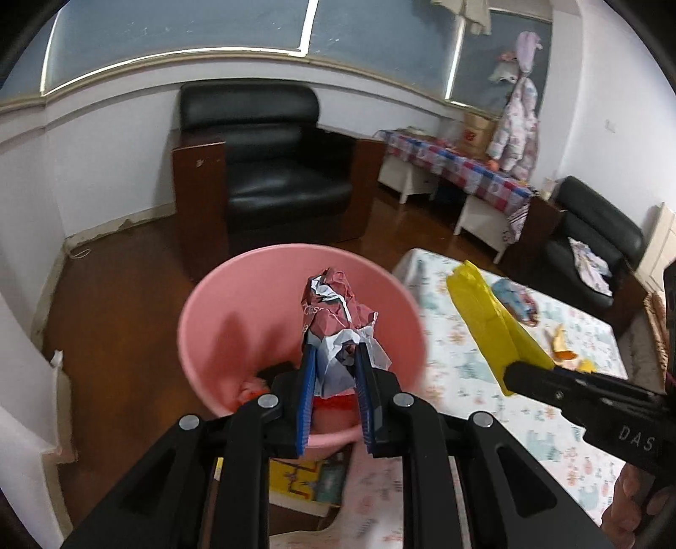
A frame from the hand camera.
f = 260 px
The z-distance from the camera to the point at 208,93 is 90.6 centimeters.
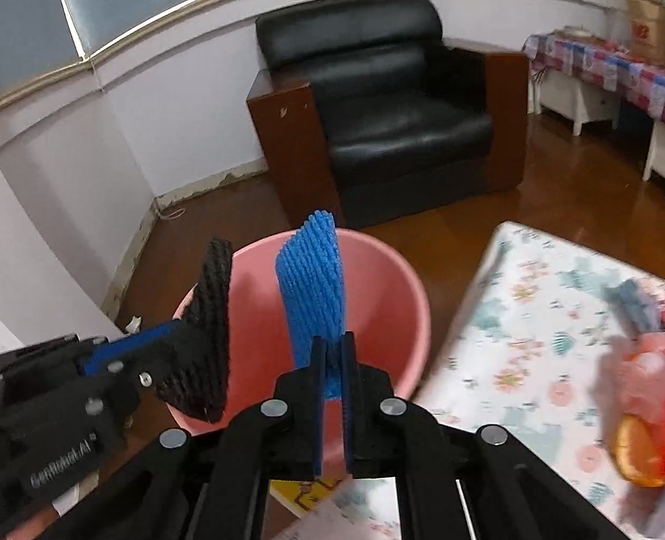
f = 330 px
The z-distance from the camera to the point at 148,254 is 140.3 centimeters.
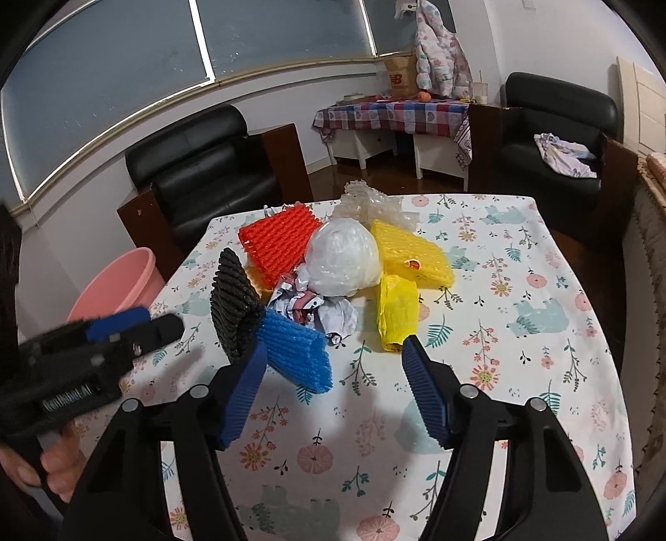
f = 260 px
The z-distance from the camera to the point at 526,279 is 19.6 centimeters.
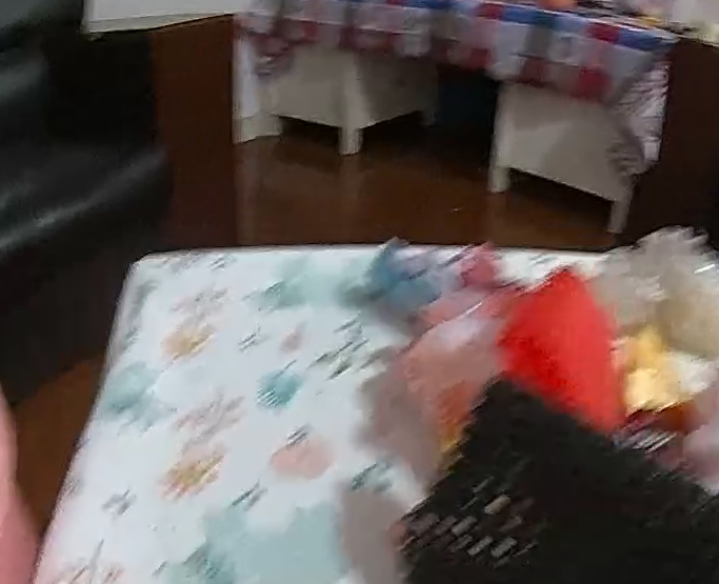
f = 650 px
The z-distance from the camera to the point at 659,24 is 152.3 centimeters.
